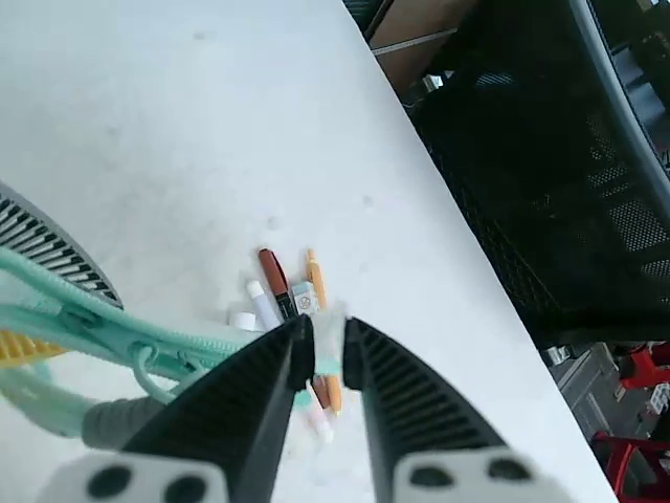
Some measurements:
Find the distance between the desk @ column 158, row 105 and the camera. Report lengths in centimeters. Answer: About 39.6 cm from the camera.
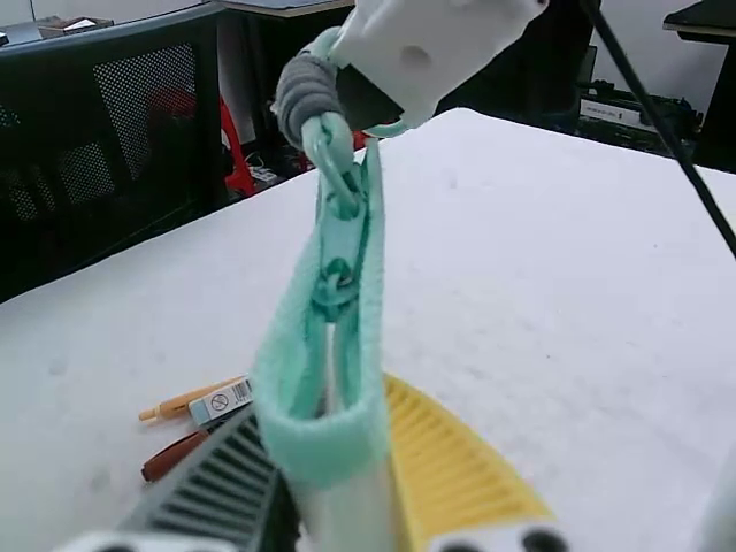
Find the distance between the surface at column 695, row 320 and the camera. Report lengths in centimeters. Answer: About 37.1 cm from the camera.
